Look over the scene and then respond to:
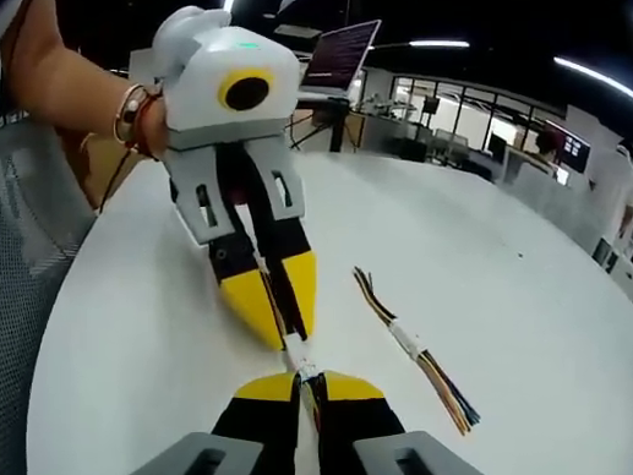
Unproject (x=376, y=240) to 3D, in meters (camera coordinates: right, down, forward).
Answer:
(0.068, 0.003, 0.289)

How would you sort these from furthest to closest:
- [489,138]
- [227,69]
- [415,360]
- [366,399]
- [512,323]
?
[489,138] → [512,323] → [415,360] → [227,69] → [366,399]

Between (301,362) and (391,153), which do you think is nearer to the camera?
(301,362)

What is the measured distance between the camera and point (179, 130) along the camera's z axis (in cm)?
11.5

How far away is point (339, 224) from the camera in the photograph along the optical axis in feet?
1.010

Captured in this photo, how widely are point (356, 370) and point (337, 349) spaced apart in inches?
0.77

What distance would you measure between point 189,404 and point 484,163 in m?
4.942

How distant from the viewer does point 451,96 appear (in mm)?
4435

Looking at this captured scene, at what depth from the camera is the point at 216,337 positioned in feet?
0.486

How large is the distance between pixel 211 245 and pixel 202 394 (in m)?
0.084

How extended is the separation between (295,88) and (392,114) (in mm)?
5275

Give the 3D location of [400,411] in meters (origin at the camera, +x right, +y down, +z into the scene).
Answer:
(0.051, 0.100, 0.119)

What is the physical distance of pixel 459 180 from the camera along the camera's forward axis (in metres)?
0.730

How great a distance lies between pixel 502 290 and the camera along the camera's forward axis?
9.47 inches

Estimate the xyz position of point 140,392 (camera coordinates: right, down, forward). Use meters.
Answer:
(-0.100, 0.086, 0.101)

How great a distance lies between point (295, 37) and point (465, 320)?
5.844 m

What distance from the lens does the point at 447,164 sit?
13.930 ft

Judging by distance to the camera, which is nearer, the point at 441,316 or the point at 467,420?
the point at 467,420

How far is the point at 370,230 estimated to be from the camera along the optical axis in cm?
30.7

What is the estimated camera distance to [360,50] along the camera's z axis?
51.9cm

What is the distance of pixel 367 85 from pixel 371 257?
6059 millimetres

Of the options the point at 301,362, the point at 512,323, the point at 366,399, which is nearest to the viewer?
the point at 366,399

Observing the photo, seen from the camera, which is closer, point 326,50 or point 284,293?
point 284,293
